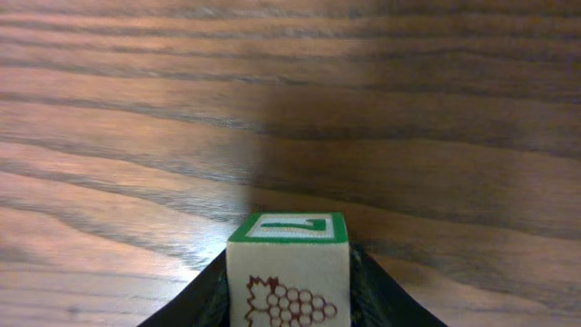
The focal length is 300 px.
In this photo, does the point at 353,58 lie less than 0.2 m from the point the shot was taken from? Yes.
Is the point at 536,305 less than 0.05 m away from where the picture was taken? No.
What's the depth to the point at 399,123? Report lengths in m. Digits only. 0.093
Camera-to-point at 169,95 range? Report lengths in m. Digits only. 0.101
